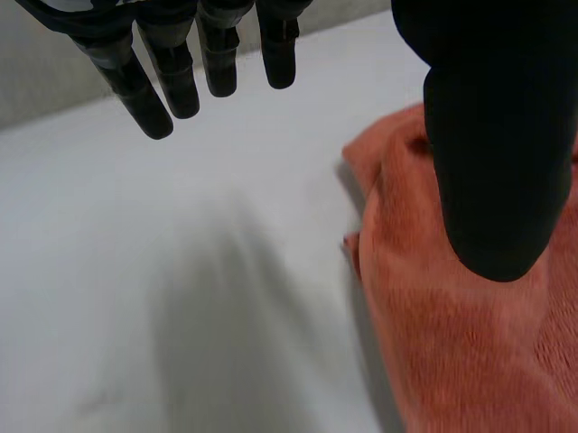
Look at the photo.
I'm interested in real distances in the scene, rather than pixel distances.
The distance of the spot at (13,151) from the spot at (22,288) is about 0.299 m.
From the viewpoint of this photo, the spot at (22,288) is 0.275 m away.
The spot at (378,347) appears at a camera distance of 0.196 m.
When the spot at (13,151) and the spot at (72,257) are compared by distance to the camera, the closer is the spot at (72,257).
The estimated depth of the spot at (41,56) from the camera is 0.500 m.
In this photo, of the spot at (187,169) and the spot at (88,299), the one closer to the camera is the spot at (88,299).
